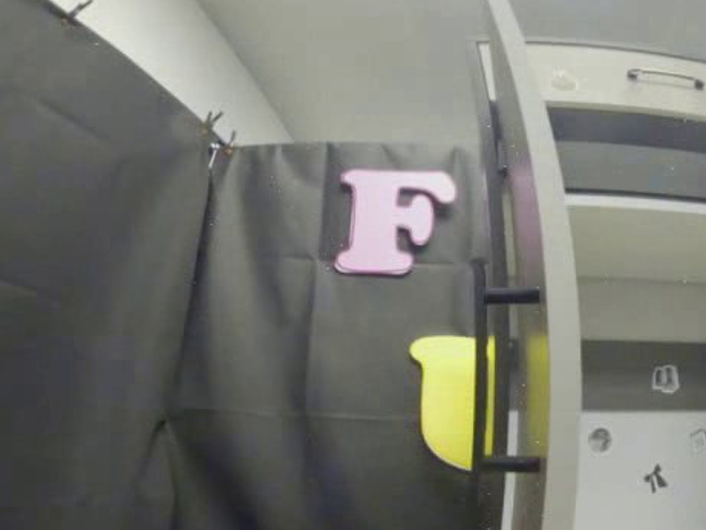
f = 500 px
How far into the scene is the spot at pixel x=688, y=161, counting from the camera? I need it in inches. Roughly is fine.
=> 24 inches
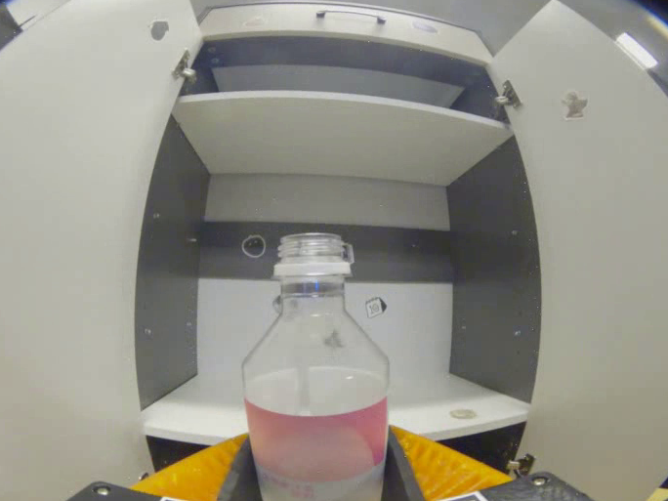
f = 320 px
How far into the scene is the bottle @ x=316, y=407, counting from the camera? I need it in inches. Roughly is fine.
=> 4 inches
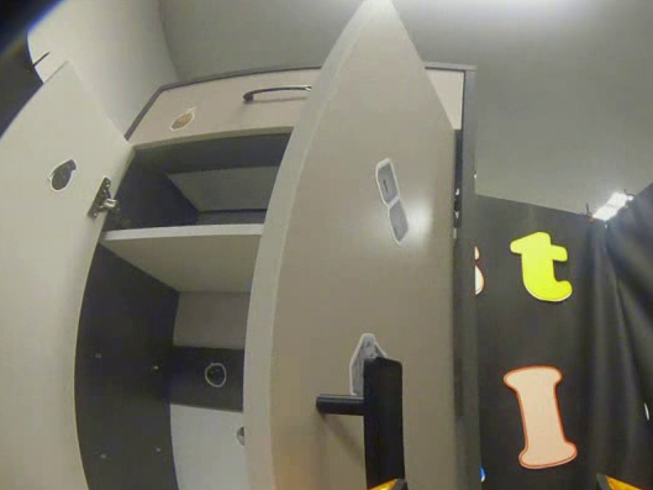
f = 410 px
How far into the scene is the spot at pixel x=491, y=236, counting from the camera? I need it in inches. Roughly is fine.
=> 42 inches
